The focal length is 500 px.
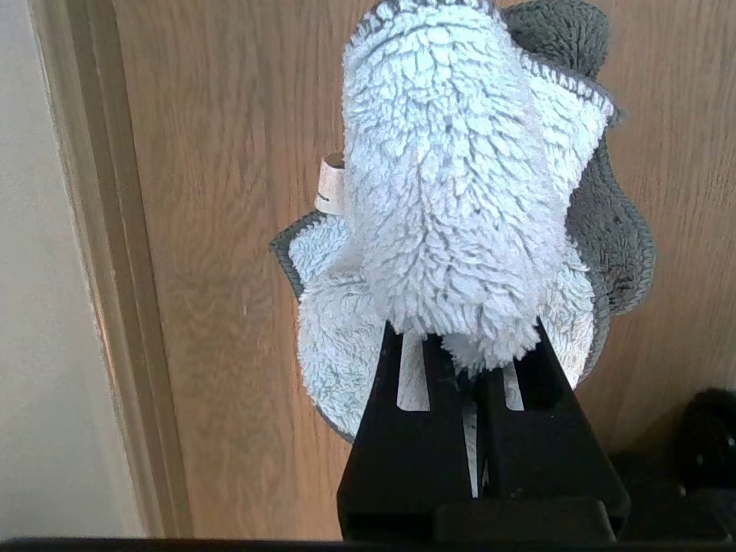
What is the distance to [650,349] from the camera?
1.501 ft

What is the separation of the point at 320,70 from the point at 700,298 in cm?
39.2

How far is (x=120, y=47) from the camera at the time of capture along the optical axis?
39.1cm

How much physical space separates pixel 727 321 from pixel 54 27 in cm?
60.4

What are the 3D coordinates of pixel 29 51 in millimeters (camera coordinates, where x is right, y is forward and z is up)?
(-229, 362, 153)

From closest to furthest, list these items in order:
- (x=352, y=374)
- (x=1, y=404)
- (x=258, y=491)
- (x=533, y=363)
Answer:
1. (x=533, y=363)
2. (x=352, y=374)
3. (x=1, y=404)
4. (x=258, y=491)

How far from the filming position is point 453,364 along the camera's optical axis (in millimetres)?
95

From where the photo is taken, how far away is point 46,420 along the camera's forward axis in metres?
0.42

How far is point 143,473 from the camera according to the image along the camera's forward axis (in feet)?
1.71

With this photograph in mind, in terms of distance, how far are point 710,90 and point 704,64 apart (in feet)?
0.07

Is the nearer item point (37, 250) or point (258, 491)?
point (37, 250)

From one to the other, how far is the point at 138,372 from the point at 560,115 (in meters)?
0.47

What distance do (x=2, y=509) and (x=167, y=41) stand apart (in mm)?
376

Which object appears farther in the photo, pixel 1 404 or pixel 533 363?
pixel 1 404

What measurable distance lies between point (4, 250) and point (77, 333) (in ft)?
0.30

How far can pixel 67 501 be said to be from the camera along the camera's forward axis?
1.487 ft

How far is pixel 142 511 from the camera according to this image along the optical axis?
534mm

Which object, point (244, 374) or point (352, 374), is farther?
point (244, 374)

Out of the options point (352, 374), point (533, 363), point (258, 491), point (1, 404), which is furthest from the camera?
point (258, 491)

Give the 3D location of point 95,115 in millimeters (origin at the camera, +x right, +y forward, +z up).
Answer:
(-208, 401, 123)

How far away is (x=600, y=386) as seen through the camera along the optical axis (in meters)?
0.48

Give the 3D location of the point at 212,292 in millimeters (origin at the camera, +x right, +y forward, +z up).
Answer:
(-140, 466, -15)

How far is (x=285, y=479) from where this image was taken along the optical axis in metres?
0.54
